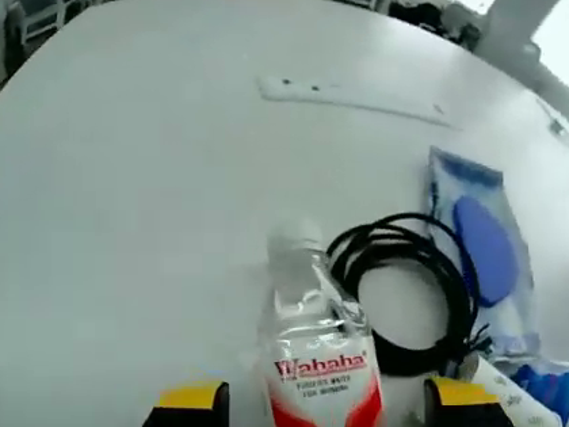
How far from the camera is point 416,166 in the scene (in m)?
0.269

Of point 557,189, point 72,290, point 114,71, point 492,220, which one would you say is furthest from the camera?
point 557,189

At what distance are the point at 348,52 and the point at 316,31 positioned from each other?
0.088 m

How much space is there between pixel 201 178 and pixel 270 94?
0.444 ft

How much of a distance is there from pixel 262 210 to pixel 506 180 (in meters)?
0.339

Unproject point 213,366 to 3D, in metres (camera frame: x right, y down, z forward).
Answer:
(-0.041, 0.082, 0.138)

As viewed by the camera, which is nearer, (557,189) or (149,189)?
(149,189)

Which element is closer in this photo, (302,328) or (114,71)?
(302,328)

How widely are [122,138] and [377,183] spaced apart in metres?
0.230

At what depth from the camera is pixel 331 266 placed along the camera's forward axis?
18.5 cm

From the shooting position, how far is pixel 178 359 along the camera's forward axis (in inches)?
5.39

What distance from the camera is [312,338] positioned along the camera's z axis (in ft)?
0.353

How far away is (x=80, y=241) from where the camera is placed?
0.165 m

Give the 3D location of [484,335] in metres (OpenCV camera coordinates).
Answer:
(0.141, 0.082, 0.154)

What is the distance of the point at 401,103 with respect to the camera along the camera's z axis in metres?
0.342

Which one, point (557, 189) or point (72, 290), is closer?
point (72, 290)

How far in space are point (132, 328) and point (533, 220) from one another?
44.8 centimetres

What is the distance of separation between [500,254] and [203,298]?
9.95 inches

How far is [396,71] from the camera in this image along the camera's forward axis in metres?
0.412

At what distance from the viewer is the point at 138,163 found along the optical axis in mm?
210

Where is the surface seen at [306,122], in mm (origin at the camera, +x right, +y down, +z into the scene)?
(20, -89, 271)

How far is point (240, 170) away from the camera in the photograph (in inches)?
8.69

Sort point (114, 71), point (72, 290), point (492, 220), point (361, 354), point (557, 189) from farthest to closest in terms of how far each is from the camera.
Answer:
point (557, 189) > point (114, 71) > point (492, 220) > point (72, 290) > point (361, 354)
